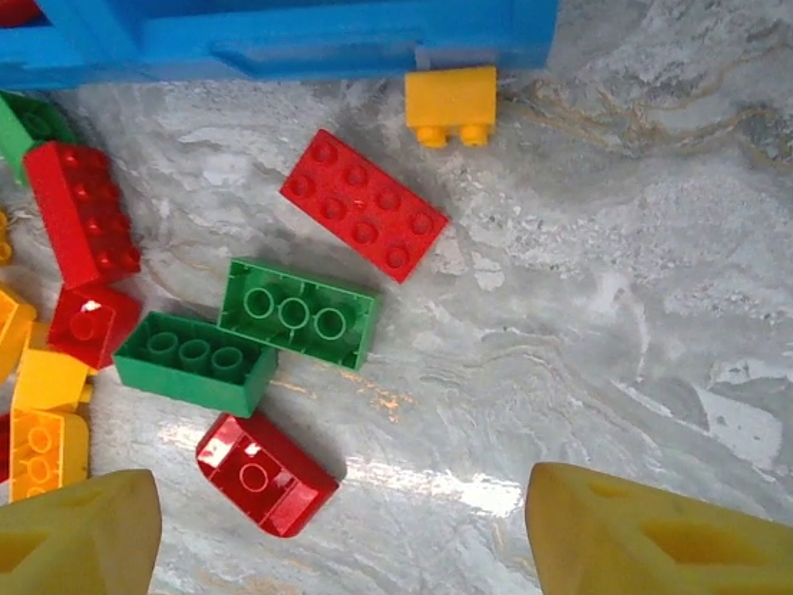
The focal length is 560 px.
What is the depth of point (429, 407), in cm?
24.2
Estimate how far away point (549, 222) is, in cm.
22.1
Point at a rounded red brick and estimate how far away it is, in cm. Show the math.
Position in the image: (260, 475)
Endpoints: (212, 426), (312, 516)
Apparent span = √((312 − 212)² + (516 − 426)²) = 135 px
Physical span ≈ 5.9 cm
Depth = focal length × physical span ÷ apparent span = 560 × 5.9 ÷ 135 = 24.5 cm
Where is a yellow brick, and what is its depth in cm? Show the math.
Position in the image: (450, 105)
Endpoints: (404, 110), (497, 104)
Apparent span = √((497 − 404)² + (110 − 104)²) = 93 px
Physical span ≈ 3.2 cm
Depth = focal length × physical span ÷ apparent span = 560 × 3.2 ÷ 93 = 19.3 cm
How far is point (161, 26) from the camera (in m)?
0.20
